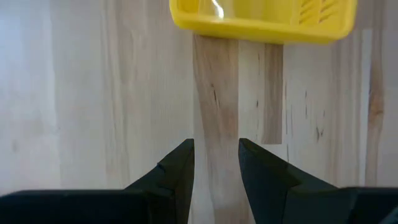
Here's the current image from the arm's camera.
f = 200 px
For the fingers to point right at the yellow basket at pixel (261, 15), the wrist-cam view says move up.
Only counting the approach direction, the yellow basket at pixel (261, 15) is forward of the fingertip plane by 11 centimeters.
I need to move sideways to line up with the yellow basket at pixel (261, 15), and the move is 5 centimeters right.
